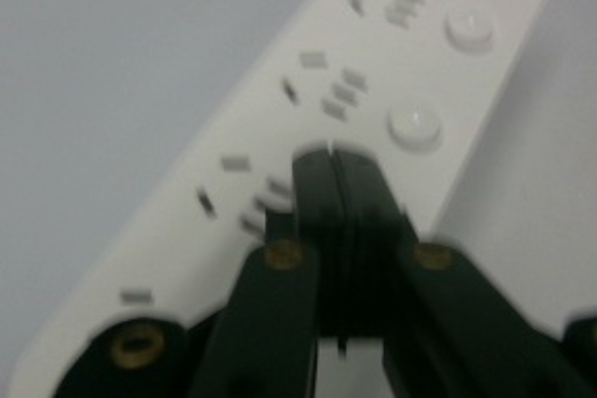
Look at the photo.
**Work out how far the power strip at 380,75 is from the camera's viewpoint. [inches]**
5.4 inches, roughly.

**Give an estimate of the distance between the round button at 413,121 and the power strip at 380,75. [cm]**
approx 2.0 centimeters

